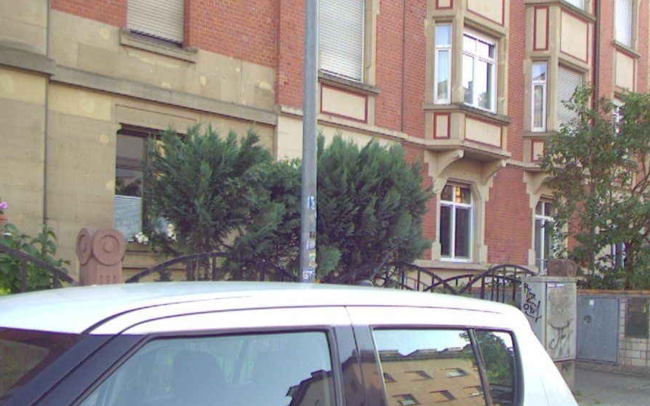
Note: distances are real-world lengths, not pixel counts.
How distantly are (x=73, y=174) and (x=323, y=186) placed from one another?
5.88 meters

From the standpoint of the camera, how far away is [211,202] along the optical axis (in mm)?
5861

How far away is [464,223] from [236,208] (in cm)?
1383

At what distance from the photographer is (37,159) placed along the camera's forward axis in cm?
1045

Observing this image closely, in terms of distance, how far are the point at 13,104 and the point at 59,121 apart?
0.87m

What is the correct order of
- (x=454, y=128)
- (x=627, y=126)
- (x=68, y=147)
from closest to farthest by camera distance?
(x=68, y=147) → (x=627, y=126) → (x=454, y=128)

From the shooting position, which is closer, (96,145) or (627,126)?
(96,145)

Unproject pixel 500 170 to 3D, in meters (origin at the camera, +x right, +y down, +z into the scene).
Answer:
(4.61, -0.78, 19.23)

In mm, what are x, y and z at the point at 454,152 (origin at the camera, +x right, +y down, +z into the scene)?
(3032, -1102, 17185)

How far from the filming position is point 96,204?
1135cm

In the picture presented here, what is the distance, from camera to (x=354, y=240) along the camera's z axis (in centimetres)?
687

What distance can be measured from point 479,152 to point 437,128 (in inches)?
61.8

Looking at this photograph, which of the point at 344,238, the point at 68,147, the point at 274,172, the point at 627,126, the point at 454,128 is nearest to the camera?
the point at 274,172

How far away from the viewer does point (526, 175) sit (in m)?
20.1

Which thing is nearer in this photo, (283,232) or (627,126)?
(283,232)

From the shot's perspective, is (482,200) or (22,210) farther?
(482,200)

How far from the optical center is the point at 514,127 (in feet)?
65.0

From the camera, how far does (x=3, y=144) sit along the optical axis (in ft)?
33.3

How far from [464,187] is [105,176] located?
10407 millimetres

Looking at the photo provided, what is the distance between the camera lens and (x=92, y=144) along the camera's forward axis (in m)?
11.4

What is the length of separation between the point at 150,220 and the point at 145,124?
6.18 meters

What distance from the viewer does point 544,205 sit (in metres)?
21.2

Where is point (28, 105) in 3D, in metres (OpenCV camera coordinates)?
(-4.32, -1.35, 10.43)
